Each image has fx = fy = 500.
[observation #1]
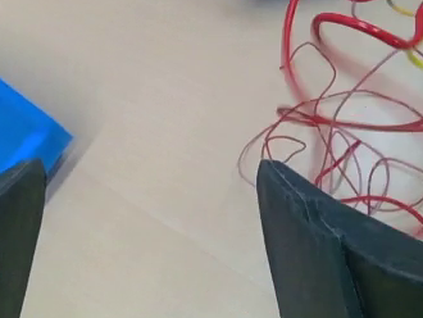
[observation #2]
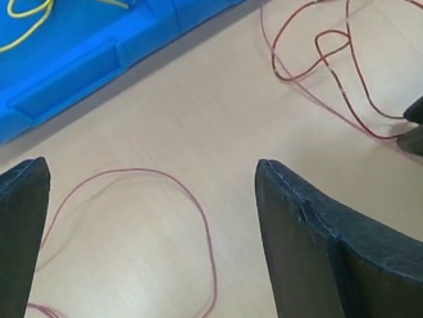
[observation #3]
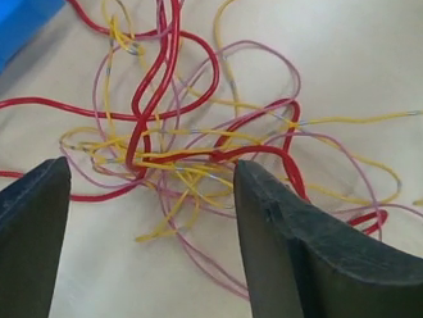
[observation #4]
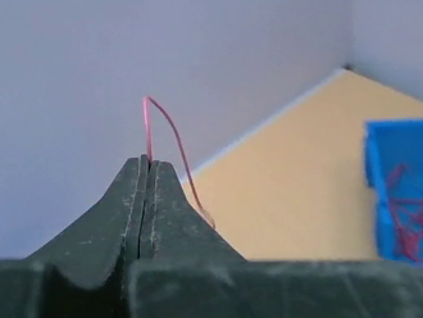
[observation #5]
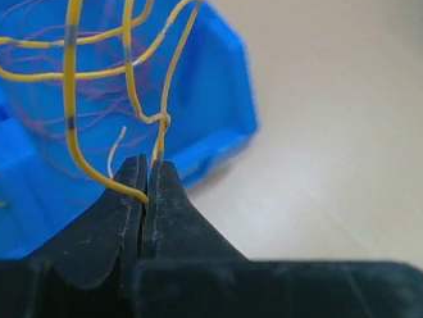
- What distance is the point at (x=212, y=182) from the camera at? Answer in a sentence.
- The point at (x=212, y=182) lies at roughly 38.5 cm from the camera.
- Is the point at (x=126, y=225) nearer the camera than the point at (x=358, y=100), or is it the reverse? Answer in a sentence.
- Between the point at (x=126, y=225) and the point at (x=358, y=100), the one more in the foreground is the point at (x=126, y=225).
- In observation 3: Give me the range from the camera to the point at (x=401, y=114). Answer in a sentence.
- Looking through the camera, the point at (x=401, y=114) is about 23.7 cm away.
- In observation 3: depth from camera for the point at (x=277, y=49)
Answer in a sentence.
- Relative to the camera, the point at (x=277, y=49) sits at a depth of 23.9 cm.
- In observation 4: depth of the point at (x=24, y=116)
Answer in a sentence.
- The camera is separated from the point at (x=24, y=116) by 68.0 cm.
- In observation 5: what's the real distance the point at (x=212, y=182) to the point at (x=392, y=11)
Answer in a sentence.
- The segment joining the point at (x=212, y=182) and the point at (x=392, y=11) has a length of 26.4 cm.
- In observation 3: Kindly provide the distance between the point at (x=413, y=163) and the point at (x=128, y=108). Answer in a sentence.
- The actual distance between the point at (x=413, y=163) and the point at (x=128, y=108) is close to 13.4 cm.
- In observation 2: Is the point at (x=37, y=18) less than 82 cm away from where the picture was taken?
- yes
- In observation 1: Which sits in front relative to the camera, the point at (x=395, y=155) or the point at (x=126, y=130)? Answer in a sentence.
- Between the point at (x=395, y=155) and the point at (x=126, y=130), the one more in the foreground is the point at (x=395, y=155).
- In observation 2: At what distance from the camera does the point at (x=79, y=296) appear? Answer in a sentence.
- The point at (x=79, y=296) lies at roughly 30.4 cm from the camera.
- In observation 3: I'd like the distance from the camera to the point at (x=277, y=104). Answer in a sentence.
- The image puts the point at (x=277, y=104) at a depth of 23.7 cm.
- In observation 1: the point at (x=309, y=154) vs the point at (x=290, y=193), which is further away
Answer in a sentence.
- In terms of distance to the camera, between the point at (x=309, y=154) and the point at (x=290, y=193) the larger belongs to the point at (x=309, y=154).
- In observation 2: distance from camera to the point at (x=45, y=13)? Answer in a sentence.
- From the lens, the point at (x=45, y=13) is about 34.6 cm away.
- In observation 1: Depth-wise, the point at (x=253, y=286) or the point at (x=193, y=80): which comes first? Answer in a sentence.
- Measured from the camera, the closer of the point at (x=253, y=286) and the point at (x=193, y=80) is the point at (x=253, y=286).
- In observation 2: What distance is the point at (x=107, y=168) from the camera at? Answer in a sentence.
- The z-distance from the camera to the point at (x=107, y=168) is 32.4 cm.
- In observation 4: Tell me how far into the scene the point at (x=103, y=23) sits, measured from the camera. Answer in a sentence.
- The camera is separated from the point at (x=103, y=23) by 68.6 cm.
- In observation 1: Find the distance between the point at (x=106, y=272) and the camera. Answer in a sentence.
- The camera is separated from the point at (x=106, y=272) by 39.3 cm.
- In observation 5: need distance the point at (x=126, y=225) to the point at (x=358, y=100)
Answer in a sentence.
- The vector from the point at (x=126, y=225) to the point at (x=358, y=100) has a length of 38.0 cm.
